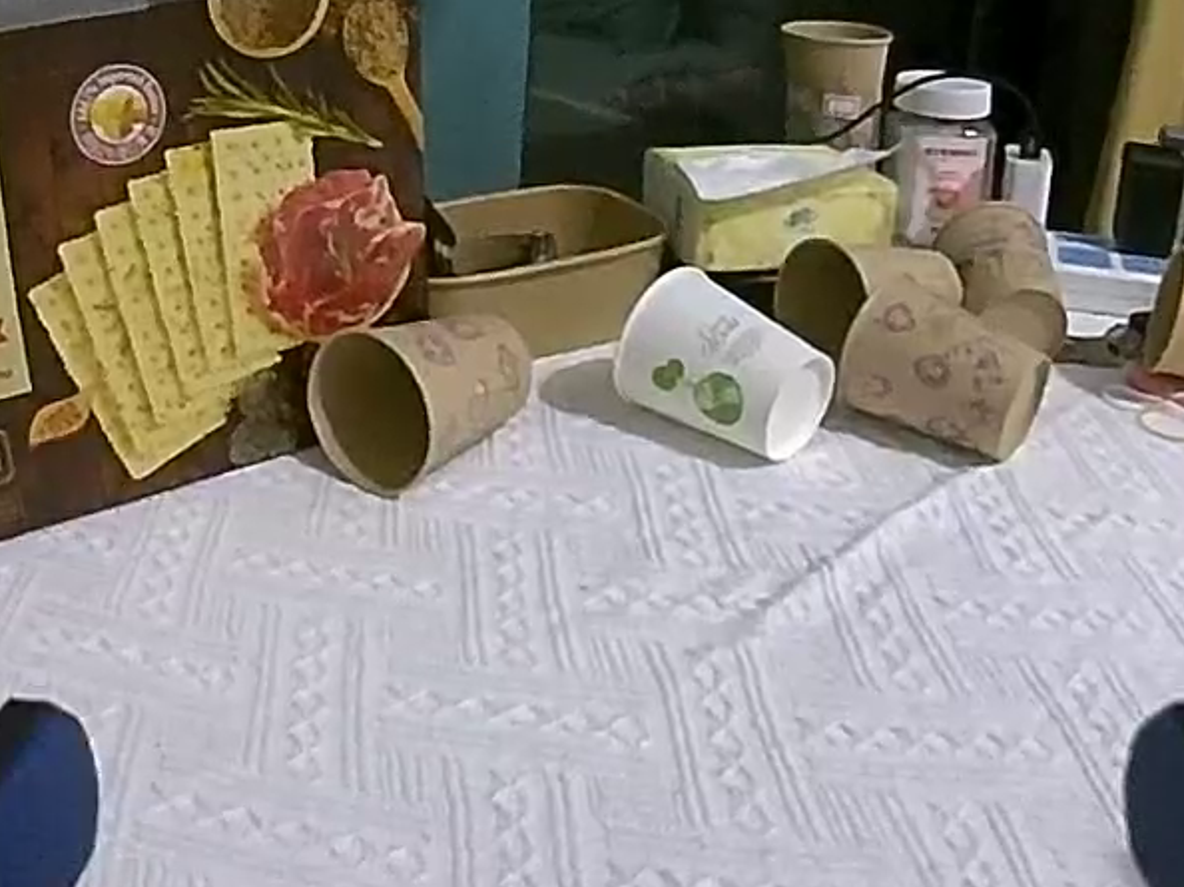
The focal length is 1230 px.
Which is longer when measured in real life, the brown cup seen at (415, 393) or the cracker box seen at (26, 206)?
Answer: The cracker box.
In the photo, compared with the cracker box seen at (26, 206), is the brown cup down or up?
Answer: Down.
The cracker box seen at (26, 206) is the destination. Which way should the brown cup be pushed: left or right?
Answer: Left.
